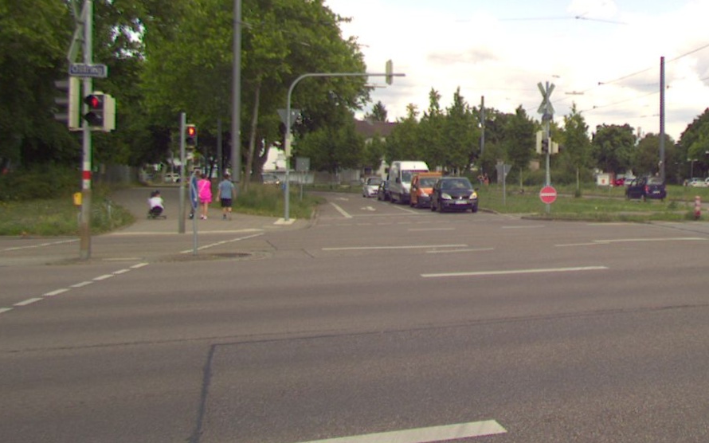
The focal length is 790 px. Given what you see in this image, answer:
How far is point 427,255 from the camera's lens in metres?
14.9

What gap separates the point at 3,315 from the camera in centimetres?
929

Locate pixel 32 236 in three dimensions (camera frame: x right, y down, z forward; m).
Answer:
(-8.01, 0.28, 22.32)

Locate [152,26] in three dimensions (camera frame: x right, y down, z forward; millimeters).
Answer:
(-6726, -6498, 28522)

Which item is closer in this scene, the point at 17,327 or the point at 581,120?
the point at 17,327

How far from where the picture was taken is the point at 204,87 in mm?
46975

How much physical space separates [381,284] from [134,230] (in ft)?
52.2

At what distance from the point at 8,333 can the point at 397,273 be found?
547 cm

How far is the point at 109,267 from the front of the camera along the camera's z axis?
13.8 meters

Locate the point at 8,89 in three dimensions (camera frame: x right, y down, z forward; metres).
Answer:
(-14.54, -5.60, 37.25)

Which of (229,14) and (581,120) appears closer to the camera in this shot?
(229,14)

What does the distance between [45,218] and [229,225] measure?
579cm

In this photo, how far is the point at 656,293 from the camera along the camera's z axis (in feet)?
30.5

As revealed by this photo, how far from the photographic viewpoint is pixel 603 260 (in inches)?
524

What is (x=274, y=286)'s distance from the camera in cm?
1108

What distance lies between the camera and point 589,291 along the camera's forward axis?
378 inches

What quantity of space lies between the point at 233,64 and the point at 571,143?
25.4 m

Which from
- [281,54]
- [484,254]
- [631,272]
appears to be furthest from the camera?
[281,54]

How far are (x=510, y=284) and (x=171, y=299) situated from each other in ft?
13.8

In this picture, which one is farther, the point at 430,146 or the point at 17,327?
the point at 430,146

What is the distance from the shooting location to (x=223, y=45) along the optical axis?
3761 cm

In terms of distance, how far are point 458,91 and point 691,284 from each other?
128 feet

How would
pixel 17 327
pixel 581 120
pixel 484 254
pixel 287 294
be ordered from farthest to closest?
pixel 581 120
pixel 484 254
pixel 287 294
pixel 17 327
